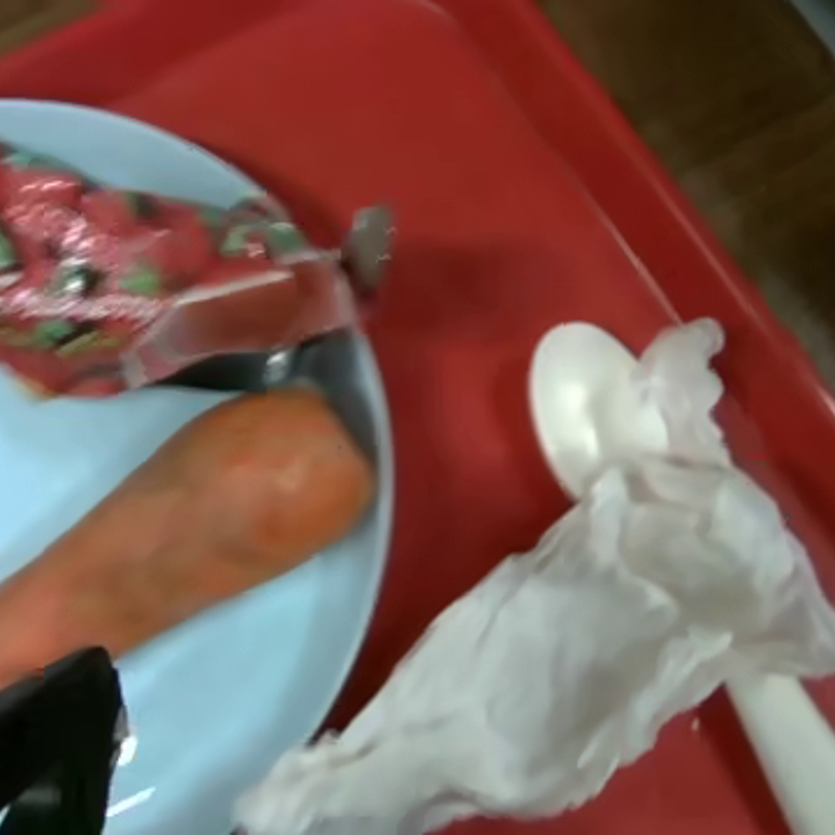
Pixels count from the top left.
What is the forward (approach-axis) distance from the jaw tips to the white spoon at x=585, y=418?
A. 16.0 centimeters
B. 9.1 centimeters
B.

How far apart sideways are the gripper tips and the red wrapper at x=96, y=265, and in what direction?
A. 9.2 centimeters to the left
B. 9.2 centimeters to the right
A.

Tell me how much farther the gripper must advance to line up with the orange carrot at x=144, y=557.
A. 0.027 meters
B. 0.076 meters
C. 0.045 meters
C.

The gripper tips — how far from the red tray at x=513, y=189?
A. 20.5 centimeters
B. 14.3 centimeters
B.

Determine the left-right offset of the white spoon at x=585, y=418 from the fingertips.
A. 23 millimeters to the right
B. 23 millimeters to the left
A.

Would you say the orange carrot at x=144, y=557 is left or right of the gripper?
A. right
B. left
B.

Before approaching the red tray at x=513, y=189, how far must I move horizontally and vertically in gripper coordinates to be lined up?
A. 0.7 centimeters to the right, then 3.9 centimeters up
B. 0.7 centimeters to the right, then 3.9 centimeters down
A.

